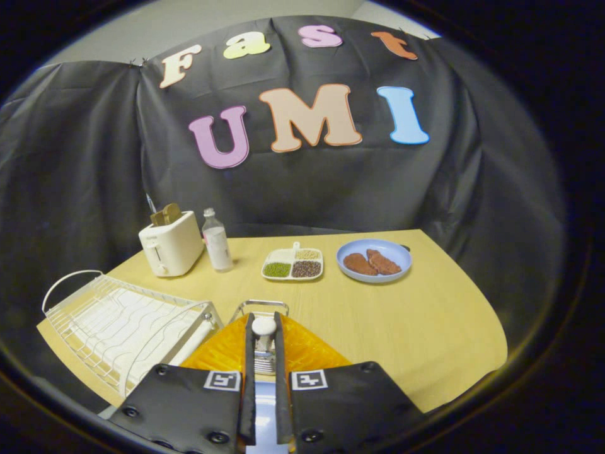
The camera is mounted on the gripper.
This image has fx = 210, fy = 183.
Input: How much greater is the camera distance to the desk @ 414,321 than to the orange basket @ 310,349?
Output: 21.8 cm
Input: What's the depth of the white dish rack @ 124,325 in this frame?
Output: 27.0 cm
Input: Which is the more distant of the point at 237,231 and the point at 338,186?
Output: the point at 237,231
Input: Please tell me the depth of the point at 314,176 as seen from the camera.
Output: 77.7 cm
